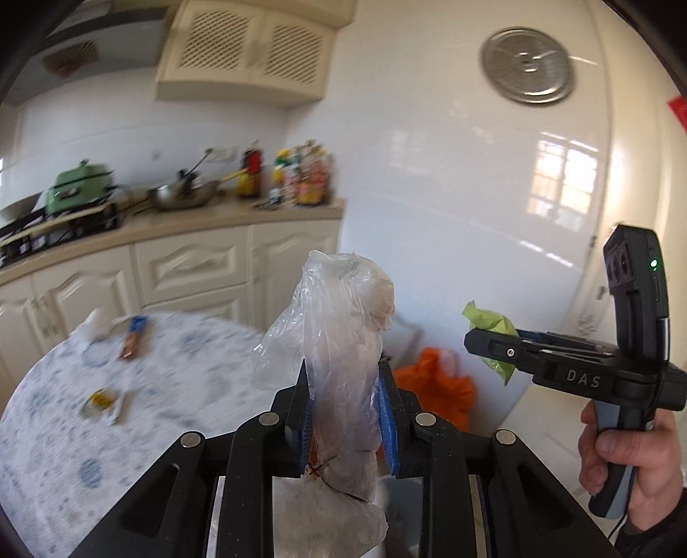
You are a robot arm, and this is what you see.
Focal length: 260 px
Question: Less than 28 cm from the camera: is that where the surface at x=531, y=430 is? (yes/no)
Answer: no

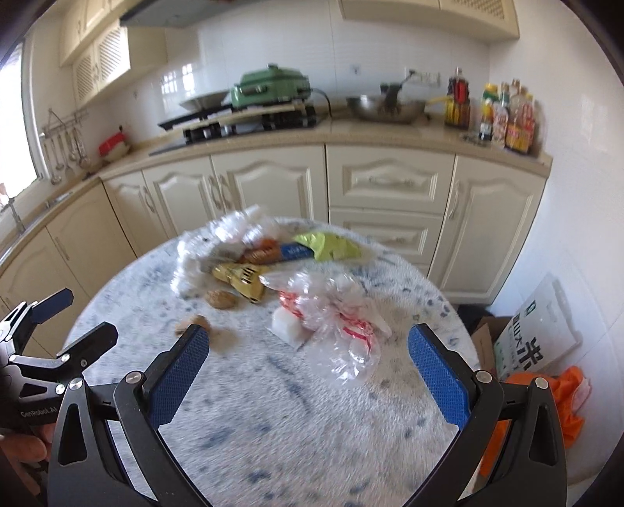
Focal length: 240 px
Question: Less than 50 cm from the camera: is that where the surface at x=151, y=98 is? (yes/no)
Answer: no

